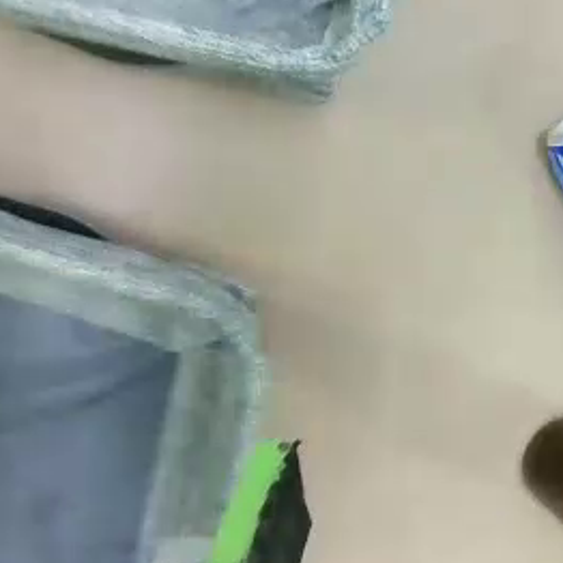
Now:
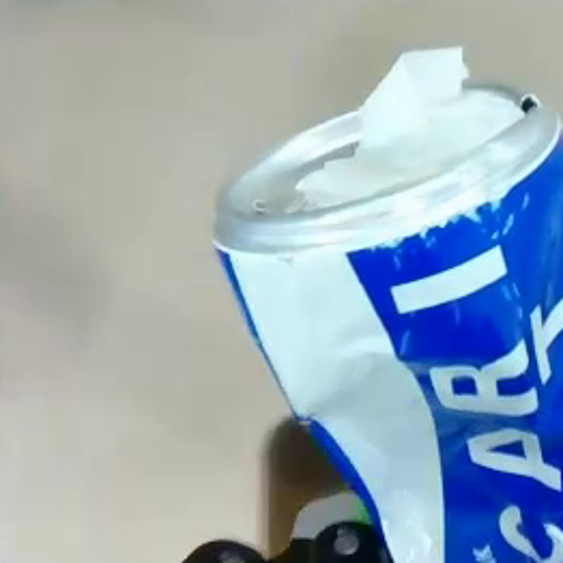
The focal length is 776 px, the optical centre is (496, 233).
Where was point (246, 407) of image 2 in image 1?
[495, 432]
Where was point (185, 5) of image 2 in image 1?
[419, 109]
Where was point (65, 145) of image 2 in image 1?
[338, 234]
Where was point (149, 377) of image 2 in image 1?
[421, 422]
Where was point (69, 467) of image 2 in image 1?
[354, 533]
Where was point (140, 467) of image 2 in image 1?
[418, 513]
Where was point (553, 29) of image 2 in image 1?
out of view
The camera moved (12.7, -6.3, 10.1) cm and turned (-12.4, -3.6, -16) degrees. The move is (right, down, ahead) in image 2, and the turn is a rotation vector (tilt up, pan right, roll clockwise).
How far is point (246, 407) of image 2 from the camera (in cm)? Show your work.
Same point in image 1: (495, 432)
Lens distortion: too large to triangulate
Depth: about 33.6 cm
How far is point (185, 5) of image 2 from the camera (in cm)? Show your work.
Same point in image 1: (419, 109)
Lens distortion: too large to triangulate
Depth: about 25.7 cm
